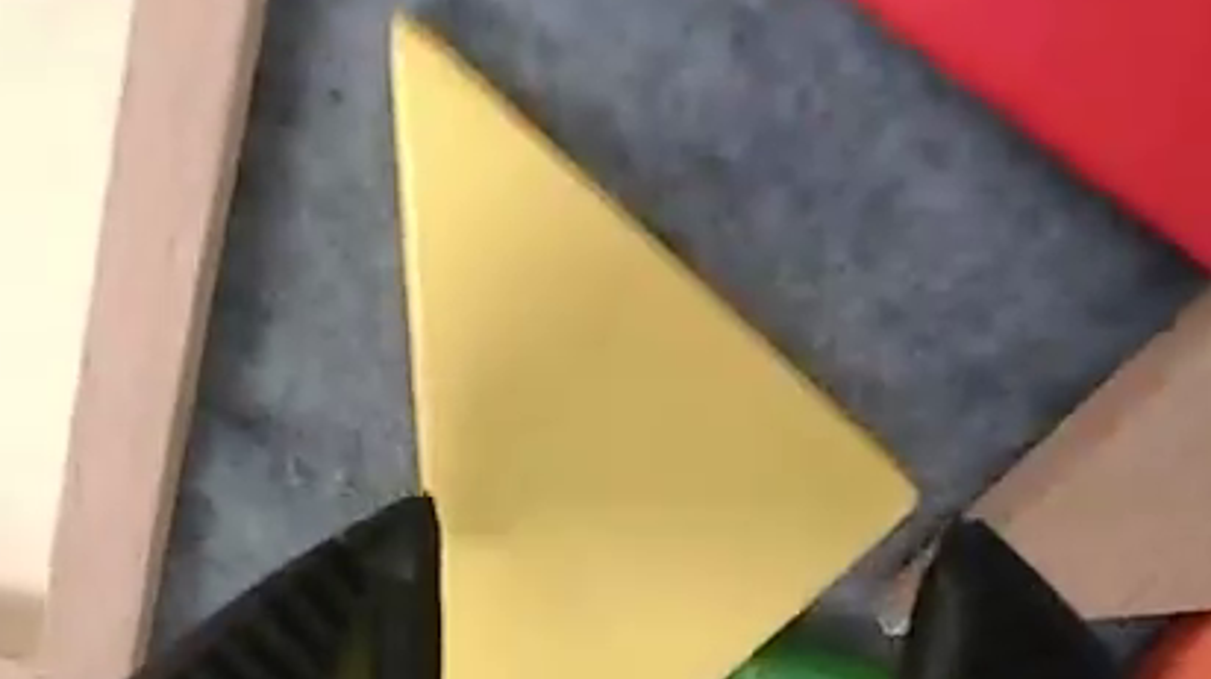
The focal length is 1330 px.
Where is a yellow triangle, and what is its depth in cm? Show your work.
Position in the image: (651, 492)
Edge pixels: (422, 463), (858, 431)
Size in pixels = √((858 − 422)² + (463 − 431)²) = 437 px
True size ≈ 4.3 cm
Distance = focal length × true size ÷ size in pixels = 1330 × 4.3 ÷ 437 = 13.1 cm
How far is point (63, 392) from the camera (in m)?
0.136
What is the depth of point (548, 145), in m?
0.124
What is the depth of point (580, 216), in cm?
12.4
